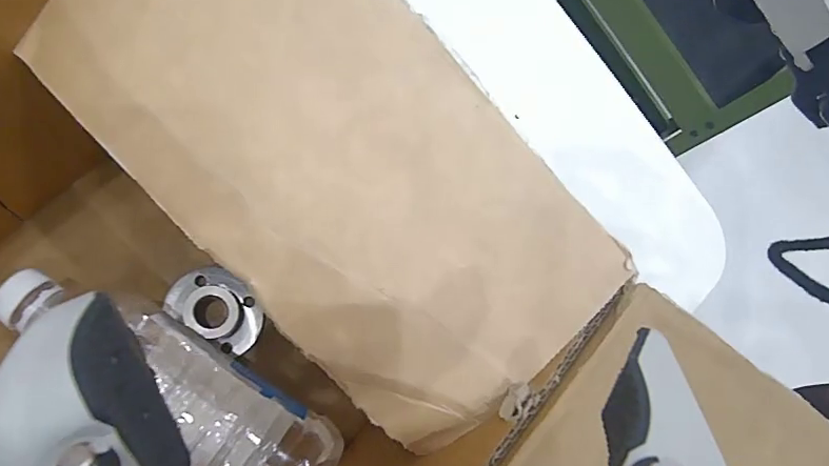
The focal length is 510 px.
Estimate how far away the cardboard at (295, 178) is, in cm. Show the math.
True size ≈ 11.3 cm
Edge pixels: (215, 255), (438, 43)
Apparent size = √((438 − 215)² + (255 − 43)²) = 308 px
Distance from the camera = focal length × true size / apparent size = 510 × 11.3 / 308 = 18.7 cm
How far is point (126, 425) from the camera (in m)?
0.086
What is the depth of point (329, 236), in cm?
18.1
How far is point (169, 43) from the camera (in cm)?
17.6
